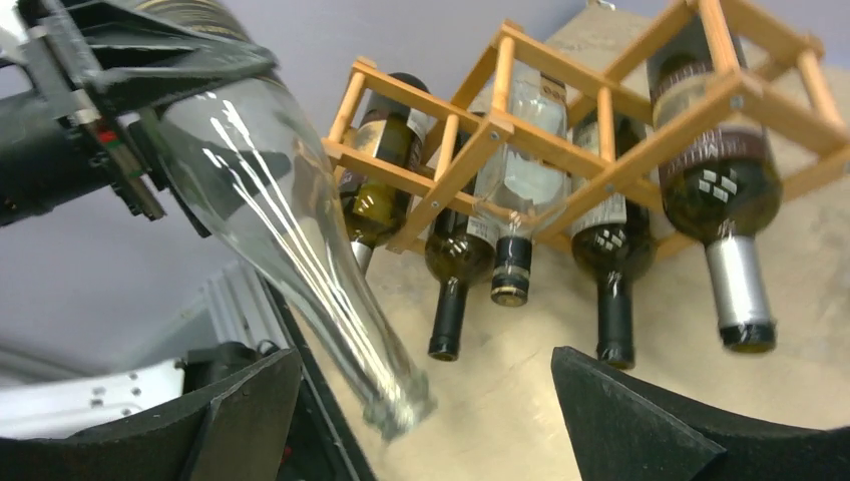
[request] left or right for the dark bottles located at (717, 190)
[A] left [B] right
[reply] [B]
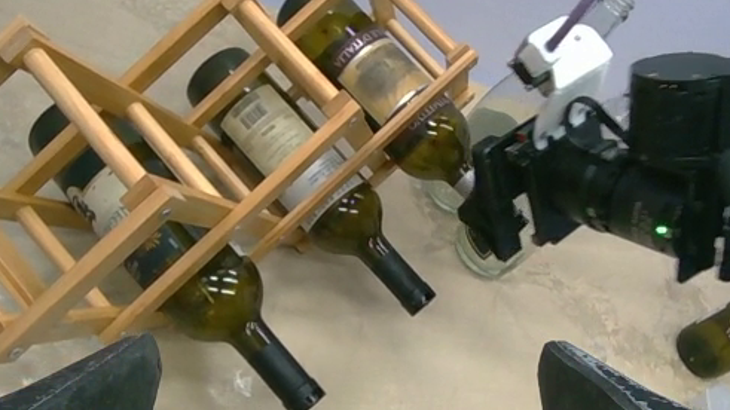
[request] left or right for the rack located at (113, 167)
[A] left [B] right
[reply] [A]
